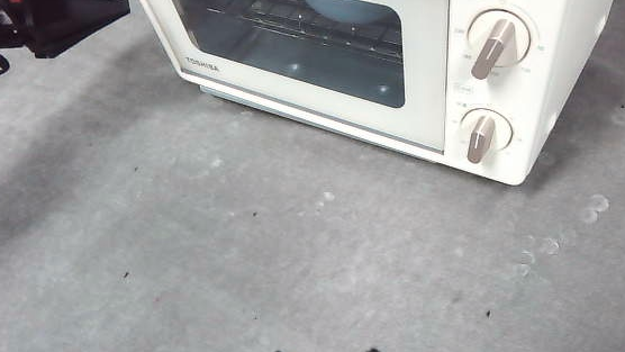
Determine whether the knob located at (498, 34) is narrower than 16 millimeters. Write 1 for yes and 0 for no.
0
